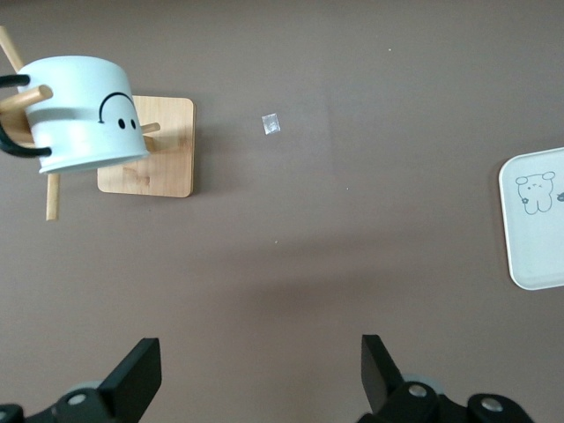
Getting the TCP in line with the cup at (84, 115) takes 16 cm to the left and 13 cm up.
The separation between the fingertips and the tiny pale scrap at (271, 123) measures 44 cm.
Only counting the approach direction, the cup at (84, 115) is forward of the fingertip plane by 13 cm.
